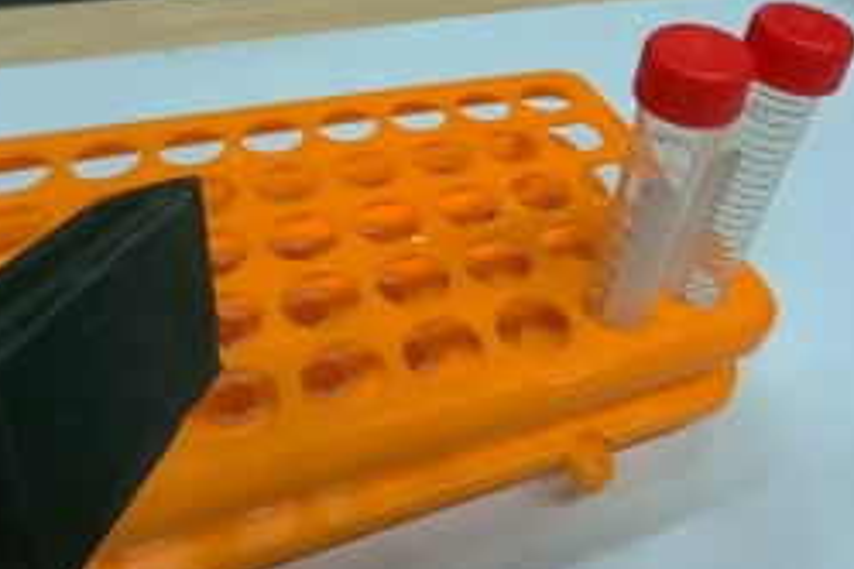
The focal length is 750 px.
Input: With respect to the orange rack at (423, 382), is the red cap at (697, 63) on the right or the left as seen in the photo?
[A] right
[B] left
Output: [A]
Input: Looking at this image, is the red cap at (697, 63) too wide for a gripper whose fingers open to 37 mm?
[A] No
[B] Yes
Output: [A]
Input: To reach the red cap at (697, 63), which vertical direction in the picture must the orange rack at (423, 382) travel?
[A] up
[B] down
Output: [A]
